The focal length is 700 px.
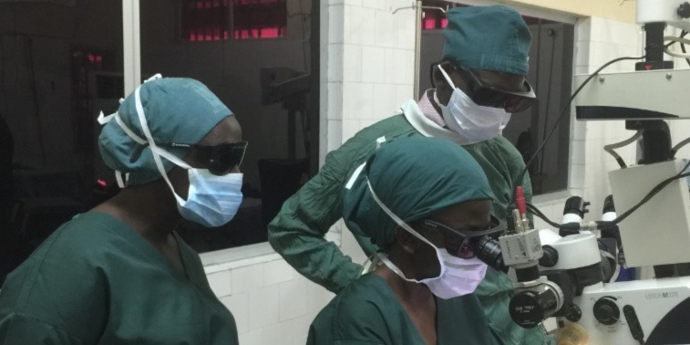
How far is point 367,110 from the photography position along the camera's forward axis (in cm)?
288

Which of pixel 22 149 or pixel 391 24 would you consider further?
pixel 391 24

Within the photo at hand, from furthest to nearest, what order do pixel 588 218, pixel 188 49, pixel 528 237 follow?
1. pixel 588 218
2. pixel 188 49
3. pixel 528 237

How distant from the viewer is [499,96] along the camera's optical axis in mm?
1759

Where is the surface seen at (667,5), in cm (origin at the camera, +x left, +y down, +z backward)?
(-73, -38, -156)

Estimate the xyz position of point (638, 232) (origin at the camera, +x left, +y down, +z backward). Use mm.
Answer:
(-667, 136, -1564)

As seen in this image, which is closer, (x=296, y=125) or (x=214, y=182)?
(x=214, y=182)

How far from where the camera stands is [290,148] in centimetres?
287

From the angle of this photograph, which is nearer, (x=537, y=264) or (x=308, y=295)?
(x=537, y=264)

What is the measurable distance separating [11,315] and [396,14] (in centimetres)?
216

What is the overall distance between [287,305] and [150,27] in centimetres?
113

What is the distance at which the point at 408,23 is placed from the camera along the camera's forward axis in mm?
2982

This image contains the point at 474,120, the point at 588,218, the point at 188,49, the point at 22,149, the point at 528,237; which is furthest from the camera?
the point at 588,218

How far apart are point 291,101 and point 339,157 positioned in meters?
1.05

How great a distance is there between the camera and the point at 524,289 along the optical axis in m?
1.30

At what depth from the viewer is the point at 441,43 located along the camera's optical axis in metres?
3.50

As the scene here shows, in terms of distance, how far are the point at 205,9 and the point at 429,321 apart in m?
1.72

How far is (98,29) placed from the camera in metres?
2.29

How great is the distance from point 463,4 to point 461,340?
2.47m

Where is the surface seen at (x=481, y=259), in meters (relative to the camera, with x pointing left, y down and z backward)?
(-0.24, 0.15, -1.20)

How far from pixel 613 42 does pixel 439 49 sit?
5.34 feet

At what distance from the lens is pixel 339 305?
1.19 m

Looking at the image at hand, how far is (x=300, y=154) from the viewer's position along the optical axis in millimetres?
2895
